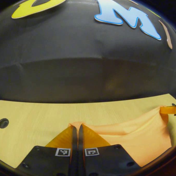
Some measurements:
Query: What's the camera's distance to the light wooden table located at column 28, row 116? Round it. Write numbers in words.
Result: Twenty-two centimetres.
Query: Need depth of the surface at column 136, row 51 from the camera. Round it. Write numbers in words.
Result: Twenty-eight centimetres.
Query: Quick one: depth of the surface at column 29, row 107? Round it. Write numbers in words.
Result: Twenty-seven centimetres.
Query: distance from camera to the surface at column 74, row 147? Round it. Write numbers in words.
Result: Seven centimetres.
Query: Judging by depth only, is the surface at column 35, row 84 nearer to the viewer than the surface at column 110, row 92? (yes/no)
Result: Yes.
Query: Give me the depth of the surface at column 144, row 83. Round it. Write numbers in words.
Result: Thirty-seven centimetres.
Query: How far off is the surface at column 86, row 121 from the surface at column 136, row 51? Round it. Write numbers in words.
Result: Thirty-seven centimetres.
